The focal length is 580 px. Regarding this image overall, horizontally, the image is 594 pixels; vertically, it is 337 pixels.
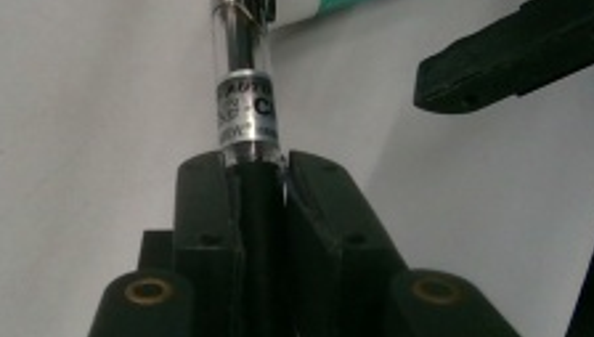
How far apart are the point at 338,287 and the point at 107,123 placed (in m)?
0.12

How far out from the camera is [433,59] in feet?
0.49

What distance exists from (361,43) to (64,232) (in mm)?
117

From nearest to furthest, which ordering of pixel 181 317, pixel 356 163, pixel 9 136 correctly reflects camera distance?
1. pixel 181 317
2. pixel 9 136
3. pixel 356 163

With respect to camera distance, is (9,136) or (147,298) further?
(9,136)

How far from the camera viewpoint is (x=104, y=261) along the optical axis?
0.540ft

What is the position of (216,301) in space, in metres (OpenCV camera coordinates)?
(-0.011, 0.017, 0.074)

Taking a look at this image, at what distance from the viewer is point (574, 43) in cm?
12.9

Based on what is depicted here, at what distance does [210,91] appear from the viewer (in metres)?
0.19

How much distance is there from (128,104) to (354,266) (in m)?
0.12

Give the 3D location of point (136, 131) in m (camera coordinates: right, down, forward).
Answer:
(-0.051, -0.012, 0.177)

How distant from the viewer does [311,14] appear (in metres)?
0.19

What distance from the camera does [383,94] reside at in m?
0.20

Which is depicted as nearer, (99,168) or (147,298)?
(147,298)

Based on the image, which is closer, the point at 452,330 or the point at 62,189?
the point at 452,330

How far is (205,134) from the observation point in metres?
0.18

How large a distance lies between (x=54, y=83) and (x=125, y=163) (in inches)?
1.37

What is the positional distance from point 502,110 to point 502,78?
81 millimetres

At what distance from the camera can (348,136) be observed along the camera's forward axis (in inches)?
7.65

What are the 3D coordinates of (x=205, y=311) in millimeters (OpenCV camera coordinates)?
(-12, 19, 74)

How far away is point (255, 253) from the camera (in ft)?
0.29

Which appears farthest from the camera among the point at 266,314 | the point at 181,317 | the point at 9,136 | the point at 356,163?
the point at 356,163

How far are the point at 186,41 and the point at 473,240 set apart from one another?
11.3 cm
